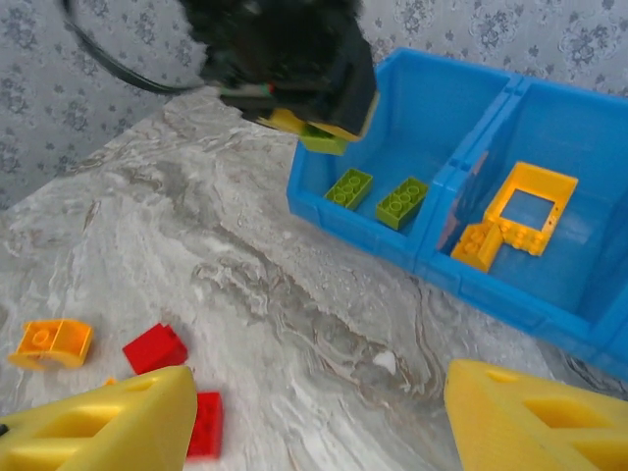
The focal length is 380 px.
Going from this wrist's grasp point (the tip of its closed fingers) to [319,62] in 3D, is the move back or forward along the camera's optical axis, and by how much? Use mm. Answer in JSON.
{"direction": "forward", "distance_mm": 102}

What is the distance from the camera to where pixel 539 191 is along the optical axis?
0.433m

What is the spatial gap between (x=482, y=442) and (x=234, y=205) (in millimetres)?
434

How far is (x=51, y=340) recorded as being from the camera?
0.339 m

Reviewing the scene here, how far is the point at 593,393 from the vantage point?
0.071m

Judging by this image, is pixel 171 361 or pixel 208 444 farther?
pixel 171 361

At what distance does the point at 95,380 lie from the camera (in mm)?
350

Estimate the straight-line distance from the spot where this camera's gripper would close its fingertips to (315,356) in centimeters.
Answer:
26.4

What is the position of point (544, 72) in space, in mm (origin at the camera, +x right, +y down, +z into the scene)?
(310, -222, 514)

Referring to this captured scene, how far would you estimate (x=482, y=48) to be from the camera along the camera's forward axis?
1.766ft

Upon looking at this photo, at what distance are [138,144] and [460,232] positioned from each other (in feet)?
1.567

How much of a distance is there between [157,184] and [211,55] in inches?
12.76

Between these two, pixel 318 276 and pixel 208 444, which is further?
pixel 318 276

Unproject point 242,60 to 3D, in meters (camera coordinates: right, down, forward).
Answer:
(-0.038, -0.092, 0.200)

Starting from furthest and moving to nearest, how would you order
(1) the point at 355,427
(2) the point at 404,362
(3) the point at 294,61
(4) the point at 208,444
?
(2) the point at 404,362, (1) the point at 355,427, (4) the point at 208,444, (3) the point at 294,61

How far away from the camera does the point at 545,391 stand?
2.85 inches

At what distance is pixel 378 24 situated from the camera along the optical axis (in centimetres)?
60.2

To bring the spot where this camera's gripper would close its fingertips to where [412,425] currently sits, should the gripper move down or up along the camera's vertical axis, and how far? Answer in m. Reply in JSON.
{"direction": "down", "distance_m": 0.116}

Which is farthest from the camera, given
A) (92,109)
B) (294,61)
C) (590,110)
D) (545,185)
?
(92,109)

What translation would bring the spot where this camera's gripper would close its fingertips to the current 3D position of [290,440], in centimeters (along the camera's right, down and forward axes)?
(-2.1, 12.8, 21.2)

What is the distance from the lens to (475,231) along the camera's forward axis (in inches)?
15.22

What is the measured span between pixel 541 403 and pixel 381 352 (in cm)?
28.5

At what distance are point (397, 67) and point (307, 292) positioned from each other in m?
0.294

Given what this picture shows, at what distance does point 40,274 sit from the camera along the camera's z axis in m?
0.435

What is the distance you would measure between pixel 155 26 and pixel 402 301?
0.611 meters

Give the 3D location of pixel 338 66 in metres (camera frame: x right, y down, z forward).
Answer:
(0.011, -0.086, 0.193)

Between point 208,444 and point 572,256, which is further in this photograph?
point 572,256
